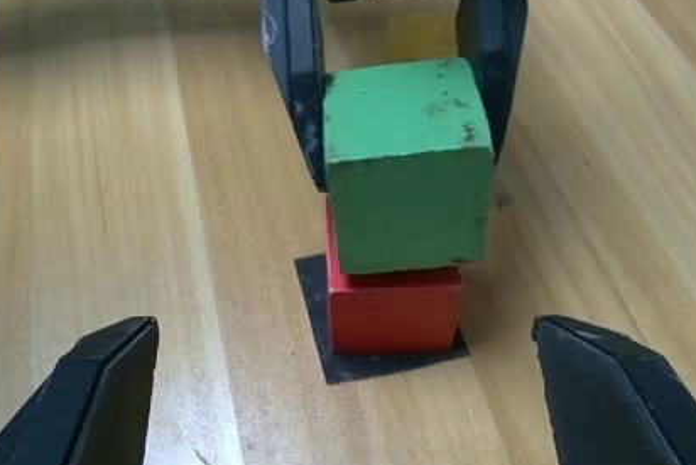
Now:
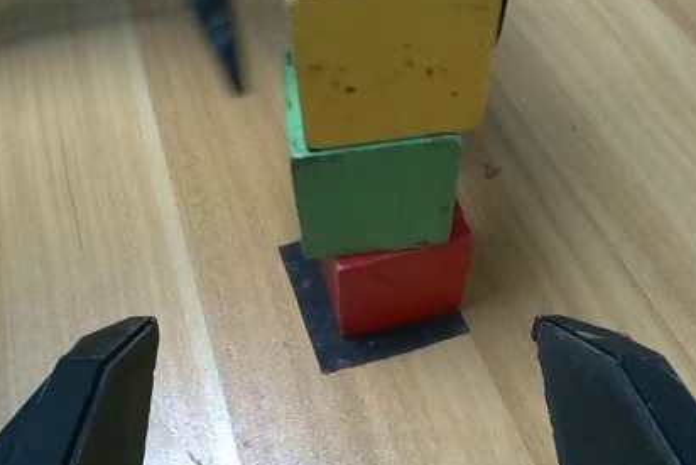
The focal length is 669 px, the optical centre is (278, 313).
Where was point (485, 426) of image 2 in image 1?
[477, 448]
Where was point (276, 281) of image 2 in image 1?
[289, 292]
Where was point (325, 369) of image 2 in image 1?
[329, 380]
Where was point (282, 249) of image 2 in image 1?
[298, 262]
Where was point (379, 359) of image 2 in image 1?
[381, 375]
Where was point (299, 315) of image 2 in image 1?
[310, 327]
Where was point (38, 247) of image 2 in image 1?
[66, 242]
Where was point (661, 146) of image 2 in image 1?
[670, 189]
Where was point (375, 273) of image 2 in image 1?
[384, 295]
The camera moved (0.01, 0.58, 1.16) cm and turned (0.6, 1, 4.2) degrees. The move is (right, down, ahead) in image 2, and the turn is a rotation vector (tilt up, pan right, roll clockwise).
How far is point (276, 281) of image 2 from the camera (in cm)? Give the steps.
In image 1: (289, 292)
Lens distortion: small
With the camera's turn undone = (289, 292) rotated by (-0.6, -1, -4.2) degrees = (276, 299)
Disparity in y = 299 − 281 = 18 px
Pixels from centre = 299 − 313 = -14 px
Depth = (focal length × move down − pixels from centre × move ahead) ÷ disparity = (669 × 0.58 − (-14) × 1.16) ÷ 18 = (388.02 − (-16.24)) ÷ 18 = 404.26 ÷ 18 = 22.5 cm
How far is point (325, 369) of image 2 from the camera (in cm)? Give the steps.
In image 1: (329, 380)
Lens distortion: small
With the camera's turn undone = (329, 380) rotated by (-0.6, -1, -4.2) degrees = (322, 384)
Disparity in y = 384 − 369 = 15 px
Pixels from centre = 384 − 313 = 71 px
Depth = (focal length × move down − pixels from centre × move ahead) ÷ disparity = (669 × 0.58 − 71 × 1.16) ÷ 15 = (388.02 − 82.36) ÷ 15 = 305.66 ÷ 15 = 20.4 cm
